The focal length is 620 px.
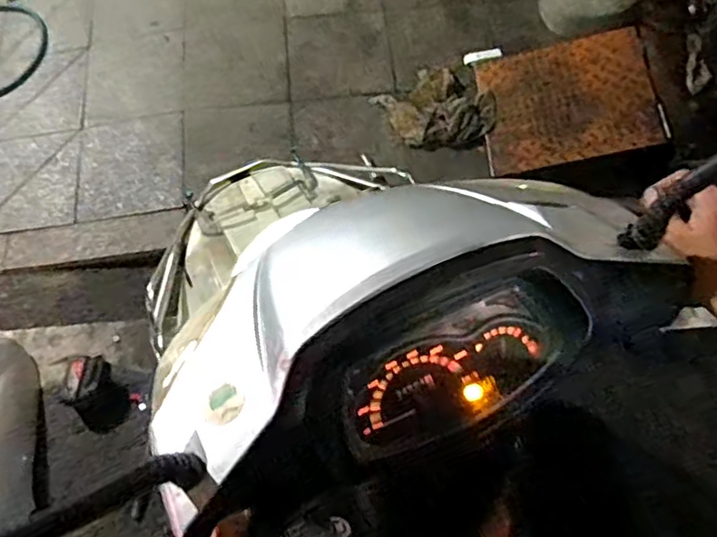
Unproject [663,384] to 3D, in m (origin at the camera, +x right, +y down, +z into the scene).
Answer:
(0.342, 0.129, 0.691)

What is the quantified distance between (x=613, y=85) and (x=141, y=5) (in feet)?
4.35

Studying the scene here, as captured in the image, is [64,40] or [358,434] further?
[64,40]

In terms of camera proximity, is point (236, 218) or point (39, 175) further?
point (39, 175)

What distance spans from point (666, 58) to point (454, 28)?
569mm

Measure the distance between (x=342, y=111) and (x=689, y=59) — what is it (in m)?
0.86

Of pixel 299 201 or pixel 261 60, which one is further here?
pixel 261 60

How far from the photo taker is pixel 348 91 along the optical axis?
5.443ft

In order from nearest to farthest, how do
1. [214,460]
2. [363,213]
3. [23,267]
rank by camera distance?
[214,460] < [363,213] < [23,267]

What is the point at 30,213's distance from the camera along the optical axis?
161.5cm

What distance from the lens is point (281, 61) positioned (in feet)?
5.58

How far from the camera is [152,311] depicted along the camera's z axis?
3.049 ft

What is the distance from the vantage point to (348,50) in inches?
67.07

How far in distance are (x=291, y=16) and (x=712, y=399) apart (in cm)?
149.8

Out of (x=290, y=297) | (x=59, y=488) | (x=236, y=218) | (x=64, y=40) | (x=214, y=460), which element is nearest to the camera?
(x=214, y=460)

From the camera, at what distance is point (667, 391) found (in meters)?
0.69

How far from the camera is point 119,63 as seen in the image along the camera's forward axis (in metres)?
1.74

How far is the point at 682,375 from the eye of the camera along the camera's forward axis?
67.6cm

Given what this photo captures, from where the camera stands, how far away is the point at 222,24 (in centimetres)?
175.4

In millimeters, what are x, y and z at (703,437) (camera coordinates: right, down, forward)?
(378, 185, 676)

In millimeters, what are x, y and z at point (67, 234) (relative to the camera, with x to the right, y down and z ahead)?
(-747, -87, 1587)

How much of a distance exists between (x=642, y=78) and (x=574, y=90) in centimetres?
15.7

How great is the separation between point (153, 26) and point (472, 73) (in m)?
0.91
